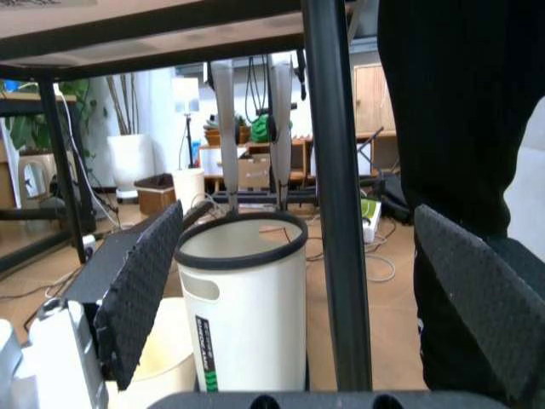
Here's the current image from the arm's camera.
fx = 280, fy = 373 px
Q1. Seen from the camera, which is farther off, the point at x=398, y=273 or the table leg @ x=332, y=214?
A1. The point at x=398, y=273

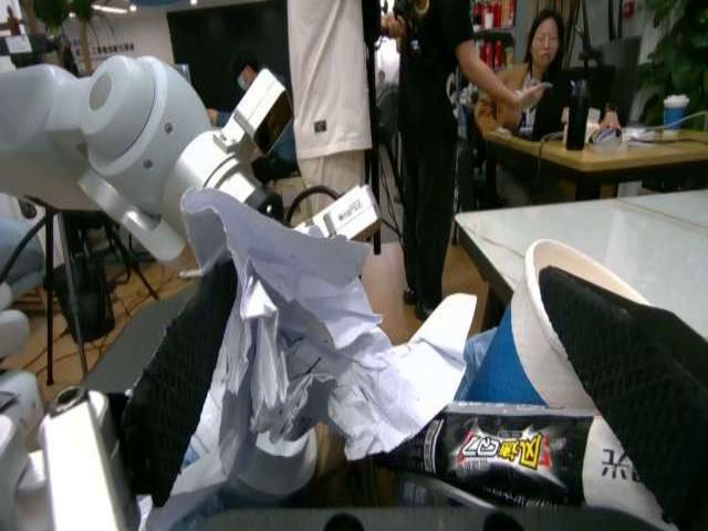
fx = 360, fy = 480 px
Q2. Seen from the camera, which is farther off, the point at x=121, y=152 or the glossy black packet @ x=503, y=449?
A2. The point at x=121, y=152

